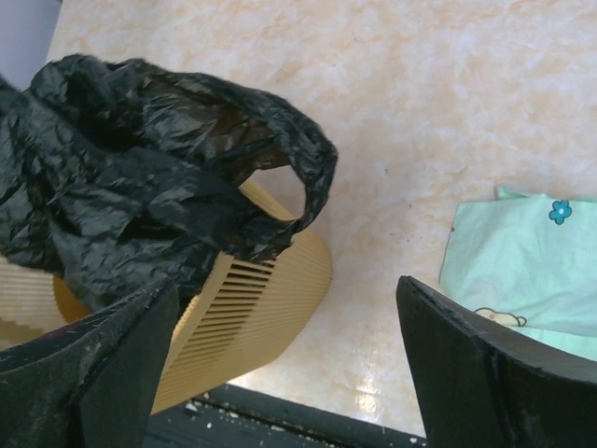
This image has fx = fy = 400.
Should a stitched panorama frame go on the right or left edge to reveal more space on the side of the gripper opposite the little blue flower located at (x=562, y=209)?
left
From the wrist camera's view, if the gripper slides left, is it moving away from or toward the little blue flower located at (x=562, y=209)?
away from
